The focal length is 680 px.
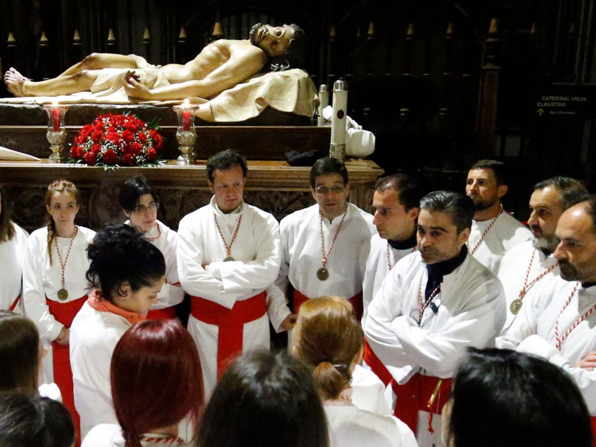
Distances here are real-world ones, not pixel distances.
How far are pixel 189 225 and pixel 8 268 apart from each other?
122 centimetres

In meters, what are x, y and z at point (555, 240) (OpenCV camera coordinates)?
(1.24, 0.09, 3.60)

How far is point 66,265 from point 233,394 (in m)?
2.92

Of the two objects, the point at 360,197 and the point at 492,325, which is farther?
the point at 360,197

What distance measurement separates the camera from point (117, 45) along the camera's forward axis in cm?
881

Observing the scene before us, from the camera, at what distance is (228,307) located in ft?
14.1

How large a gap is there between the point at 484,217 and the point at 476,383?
9.78 ft

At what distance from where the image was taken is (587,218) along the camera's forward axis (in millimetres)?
2860

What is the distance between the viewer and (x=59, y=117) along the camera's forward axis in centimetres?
560

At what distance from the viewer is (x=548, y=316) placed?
3.18m

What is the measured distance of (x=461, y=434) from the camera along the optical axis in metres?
1.56

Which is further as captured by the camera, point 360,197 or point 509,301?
point 360,197

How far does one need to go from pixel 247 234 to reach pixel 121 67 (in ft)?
9.60

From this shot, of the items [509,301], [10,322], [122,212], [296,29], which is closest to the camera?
[10,322]

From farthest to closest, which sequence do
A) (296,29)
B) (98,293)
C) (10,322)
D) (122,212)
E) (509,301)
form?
(296,29), (122,212), (509,301), (98,293), (10,322)

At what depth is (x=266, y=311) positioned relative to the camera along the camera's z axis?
451 cm

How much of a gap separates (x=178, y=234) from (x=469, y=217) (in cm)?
200

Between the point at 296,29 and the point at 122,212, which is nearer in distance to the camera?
the point at 122,212

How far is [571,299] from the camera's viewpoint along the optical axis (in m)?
3.07

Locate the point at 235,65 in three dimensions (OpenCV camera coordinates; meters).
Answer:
(-0.59, -1.43, 6.18)

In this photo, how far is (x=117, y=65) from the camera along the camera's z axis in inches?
259

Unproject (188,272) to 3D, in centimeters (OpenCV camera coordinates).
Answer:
(-70, 31, 421)

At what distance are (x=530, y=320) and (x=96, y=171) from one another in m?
3.25
